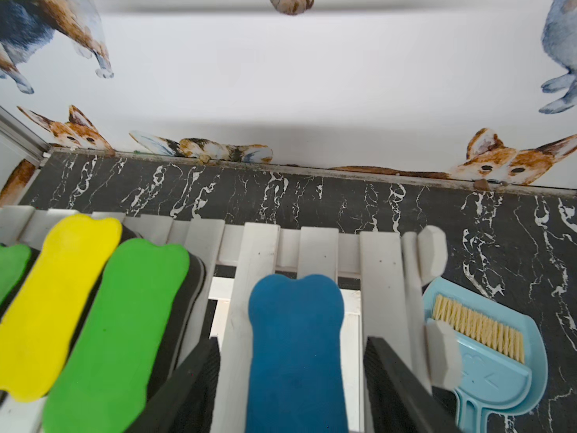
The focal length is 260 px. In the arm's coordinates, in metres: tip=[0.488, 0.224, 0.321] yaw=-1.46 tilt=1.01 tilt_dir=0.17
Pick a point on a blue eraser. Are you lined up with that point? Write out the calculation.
Blue eraser: at (294, 312)
Spot straight below the gripper: (294, 351)
Offset right in the picture: about 0.000 m
Offset up in the picture: about 0.012 m
Picture right, in the arm's axes = (cos(yaw), sin(yaw)) = (cos(-1.46), sin(-1.46)) = (0.111, -0.994)
Picture up, in the arm's axes = (-sin(yaw), cos(yaw)) = (0.994, 0.111)
Move = offset right * picture right + offset up * picture up = 0.000 * (0.111, -0.994) + 0.012 * (0.994, 0.111) = (0.012, 0.001) m
Goal = tip + move = (0.488, 0.224) + (0.012, 0.001) = (0.500, 0.225) m
Distance to move = sqrt(0.012^2 + 0.001^2) = 0.012 m
Lined up (within 0.02 m)? 0.012 < 0.02, so yes
